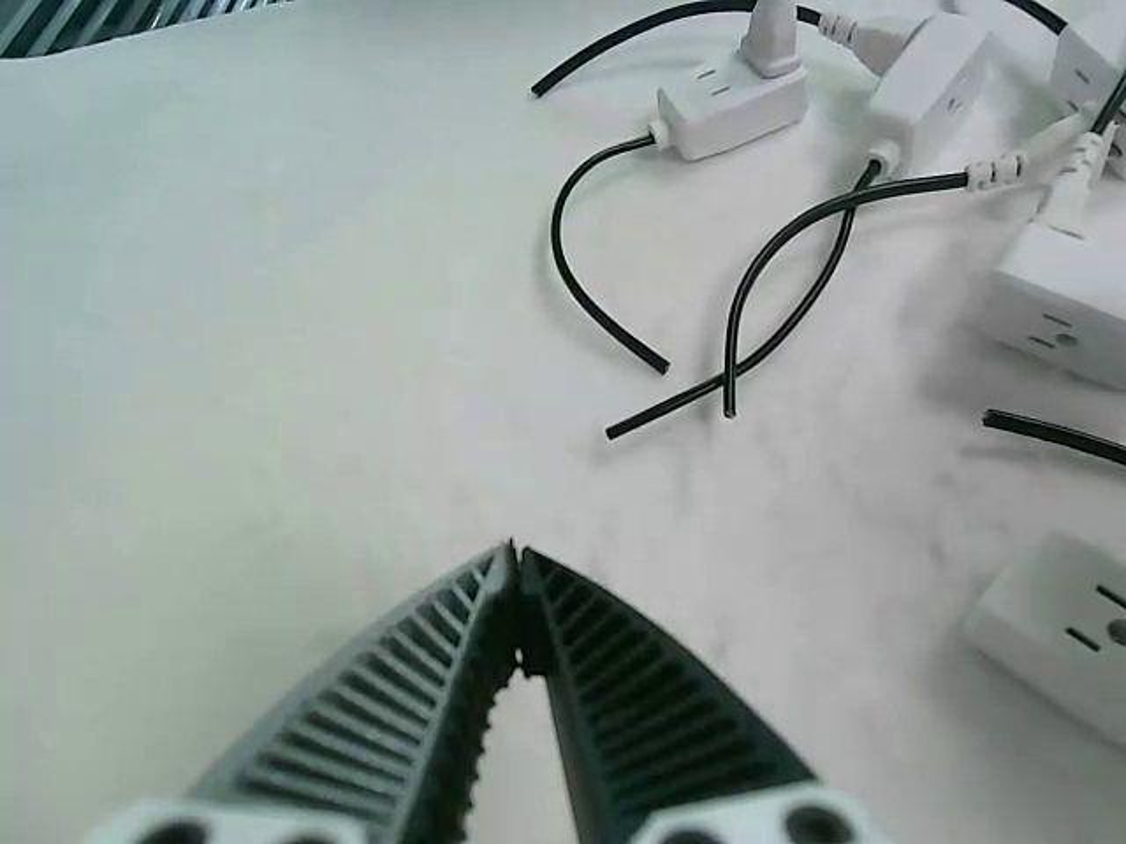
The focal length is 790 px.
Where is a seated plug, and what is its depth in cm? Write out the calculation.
Position in the image: (771, 37)
Edge pixels: (741, 41), (795, 37)
Span in the image = √((795 − 741)² + (41 − 37)²) = 54 px
True span ≈ 1.9 cm
Distance = focal length × true span ÷ span in the image = 790 × 1.9 ÷ 54 = 27.8 cm
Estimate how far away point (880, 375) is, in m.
0.230
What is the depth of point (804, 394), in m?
0.233
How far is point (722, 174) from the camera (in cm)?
28.8
